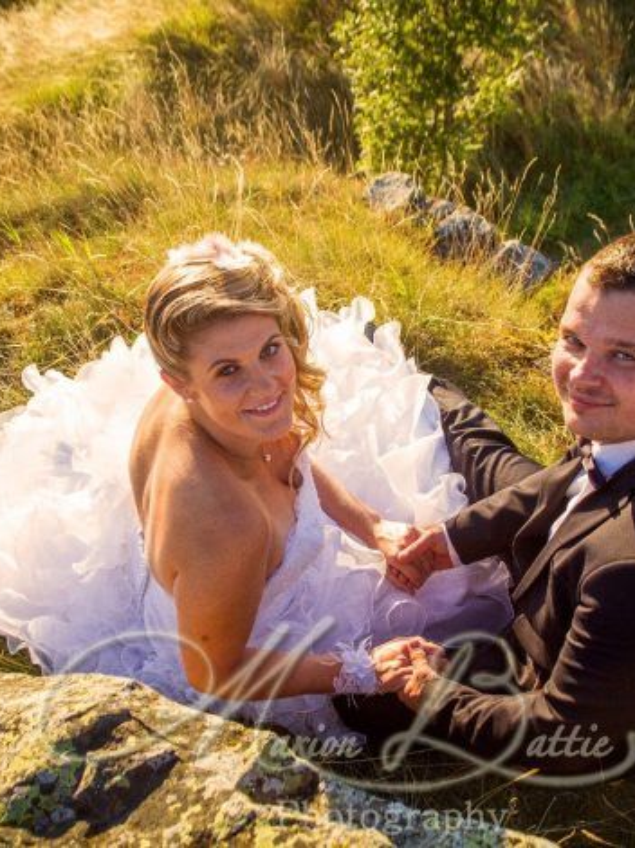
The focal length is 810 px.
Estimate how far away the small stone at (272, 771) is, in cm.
203.7
